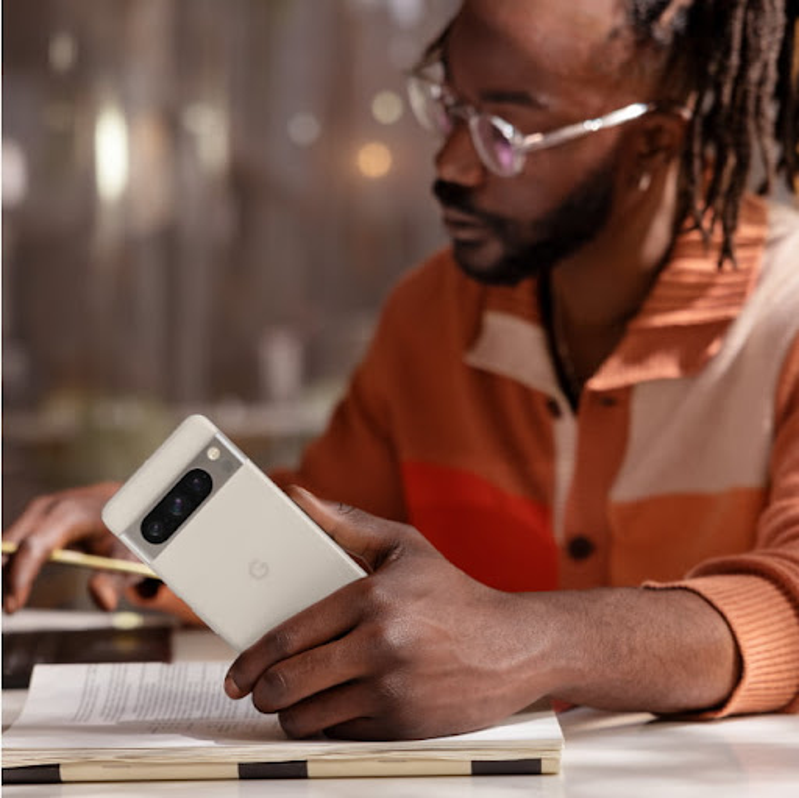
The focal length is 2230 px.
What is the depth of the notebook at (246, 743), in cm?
114.3
